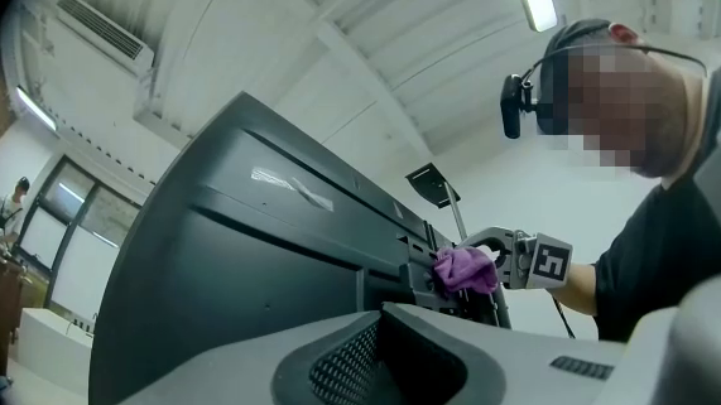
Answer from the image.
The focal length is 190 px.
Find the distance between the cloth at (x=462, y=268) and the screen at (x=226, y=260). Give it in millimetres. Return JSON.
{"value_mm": 313}
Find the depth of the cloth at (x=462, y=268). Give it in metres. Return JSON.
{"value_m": 0.283}
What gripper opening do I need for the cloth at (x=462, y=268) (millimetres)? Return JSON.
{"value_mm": 66}
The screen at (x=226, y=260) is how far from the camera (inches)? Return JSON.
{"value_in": 6.2}
